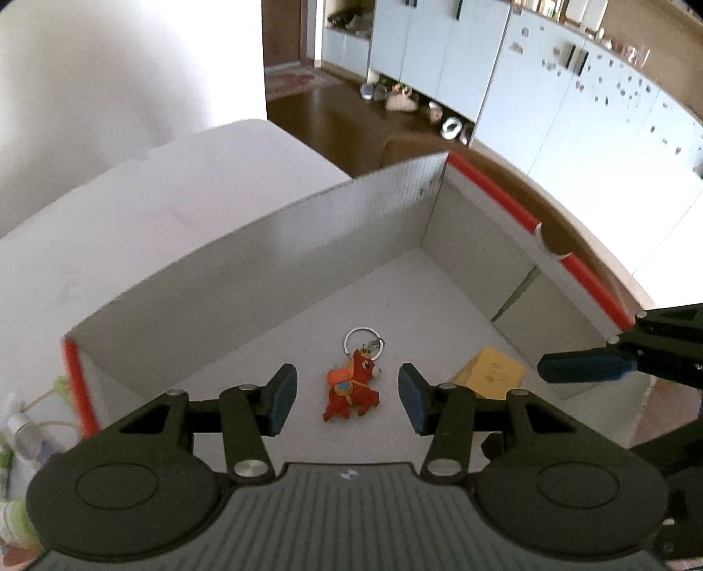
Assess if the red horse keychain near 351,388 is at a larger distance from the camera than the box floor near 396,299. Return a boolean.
False

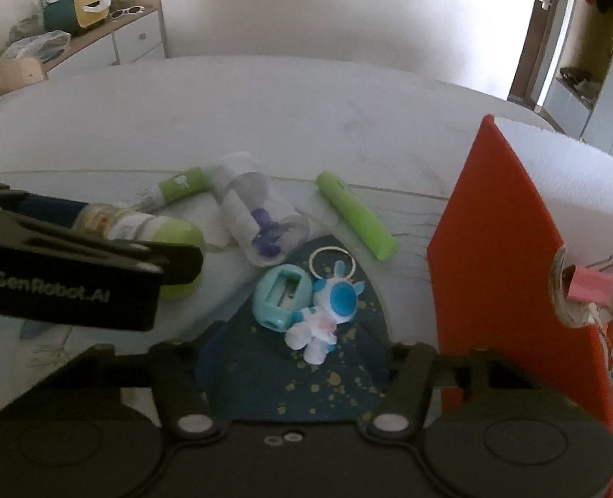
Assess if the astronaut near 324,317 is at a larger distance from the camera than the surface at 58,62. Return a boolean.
False

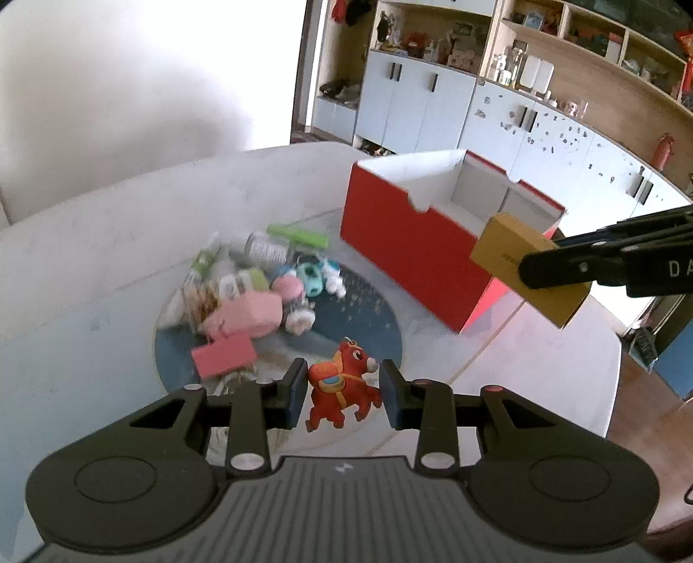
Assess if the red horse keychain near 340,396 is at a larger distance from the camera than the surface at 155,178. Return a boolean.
False

